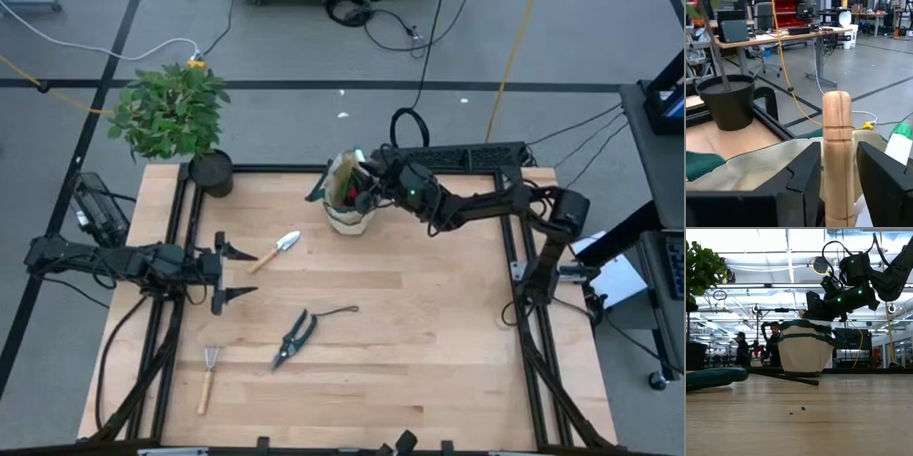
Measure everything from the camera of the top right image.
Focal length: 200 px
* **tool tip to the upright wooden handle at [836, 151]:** 0.2 cm
